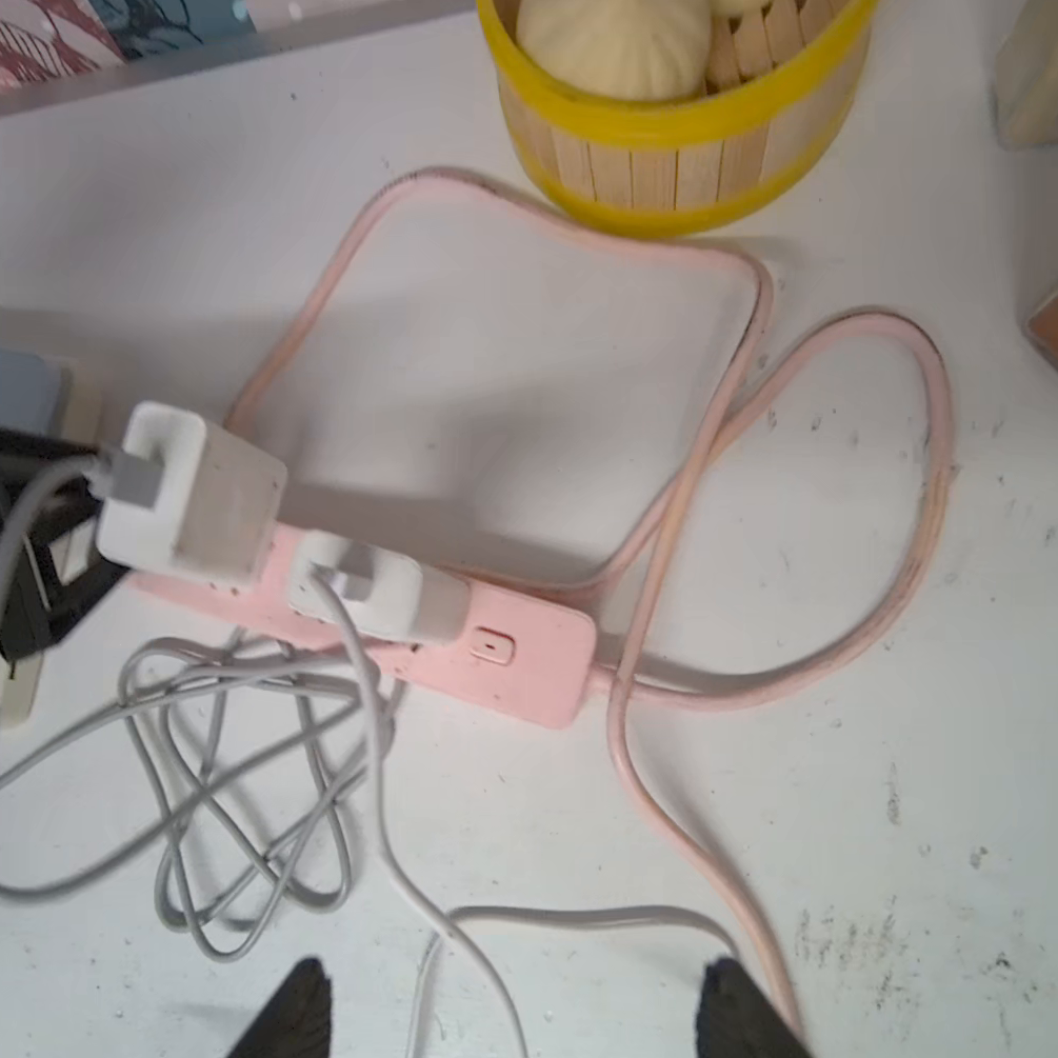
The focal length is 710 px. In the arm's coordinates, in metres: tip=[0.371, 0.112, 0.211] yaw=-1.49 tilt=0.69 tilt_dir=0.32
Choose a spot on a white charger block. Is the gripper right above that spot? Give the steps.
White charger block: at (202, 534)
Spot straight below the gripper: (609, 831)
Gap right in the picture: about -0.134 m
Gap up in the picture: about 0.098 m
Picture right, in the arm's axes = (cos(yaw), sin(yaw)) = (cos(-1.49), sin(-1.49)) = (0.081, -0.997)
Picture up, in the arm's axes = (-sin(yaw), cos(yaw)) = (0.997, 0.081)
Move = gap right * picture right + gap up * picture up = -0.134 * (0.081, -0.997) + 0.098 * (0.997, 0.081) = (0.087, 0.142) m
Goal = tip + move = (0.371, 0.112) + (0.087, 0.142) = (0.458, 0.254) m
Length of the move = sqrt(0.087^2 + 0.142^2) = 0.167 m
Lined up (within 0.02 m)? 0.167 >= 0.02, so no
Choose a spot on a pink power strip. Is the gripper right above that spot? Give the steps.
Pink power strip: at (518, 661)
Spot straight below the gripper: (609, 831)
Gap right in the picture: about -0.033 m
Gap up in the picture: about 0.062 m
Picture right, in the arm's axes = (cos(yaw), sin(yaw)) = (cos(-1.49), sin(-1.49)) = (0.081, -0.997)
Picture up, in the arm's axes = (-sin(yaw), cos(yaw)) = (0.997, 0.081)
Move = gap right * picture right + gap up * picture up = -0.033 * (0.081, -0.997) + 0.062 * (0.997, 0.081) = (0.059, 0.038) m
Goal = tip + move = (0.371, 0.112) + (0.059, 0.038) = (0.430, 0.150) m
Length of the move = sqrt(0.059^2 + 0.038^2) = 0.070 m
Lined up (within 0.02 m)? 0.070 >= 0.02, so no
